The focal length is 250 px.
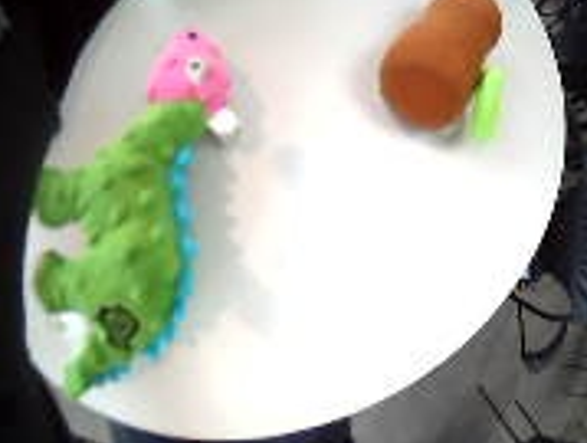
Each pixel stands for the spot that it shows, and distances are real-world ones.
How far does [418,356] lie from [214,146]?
278mm

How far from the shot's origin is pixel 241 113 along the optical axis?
22.0 cm

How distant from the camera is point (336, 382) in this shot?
7.79 inches

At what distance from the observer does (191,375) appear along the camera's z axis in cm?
20.4

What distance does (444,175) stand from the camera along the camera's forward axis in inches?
8.73

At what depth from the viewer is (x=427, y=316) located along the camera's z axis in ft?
0.679

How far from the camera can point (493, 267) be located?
8.46 inches

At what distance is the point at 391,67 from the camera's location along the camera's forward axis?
0.579 ft

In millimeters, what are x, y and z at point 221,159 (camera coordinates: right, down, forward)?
(-64, -54, 220)

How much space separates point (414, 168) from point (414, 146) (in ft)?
0.080

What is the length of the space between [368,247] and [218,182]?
0.474 ft

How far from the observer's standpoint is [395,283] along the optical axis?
21.1 centimetres

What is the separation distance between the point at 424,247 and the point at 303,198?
4.94 inches

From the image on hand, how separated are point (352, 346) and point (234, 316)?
10.9cm

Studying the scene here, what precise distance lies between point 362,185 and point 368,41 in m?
0.161

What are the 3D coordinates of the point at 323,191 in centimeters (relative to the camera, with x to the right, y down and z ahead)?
(2.5, -2.6, 21.8)

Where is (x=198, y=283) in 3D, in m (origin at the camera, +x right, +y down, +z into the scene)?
(-0.084, 0.051, 0.212)

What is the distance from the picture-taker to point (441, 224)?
218 mm
